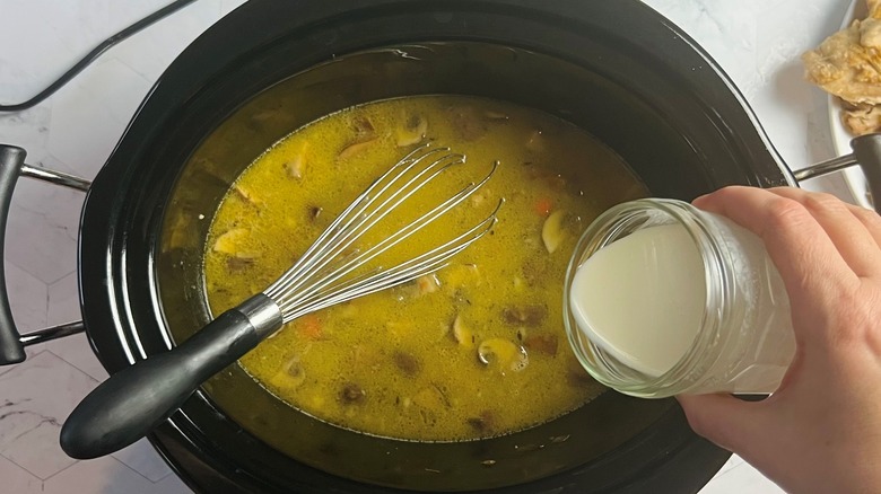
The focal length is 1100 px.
**Between the whisk wire loop located at <358, 220> and the whisk handle grip, what's closest to the camera?**
the whisk handle grip

**Between the metal whisk and the glass jar located at <726, 309>, what's closest to the camera?**
the glass jar

**Between the spot at pixel <786, 405> and the spot at pixel <386, 123>, what's closest to the camera?**
the spot at pixel <786, 405>

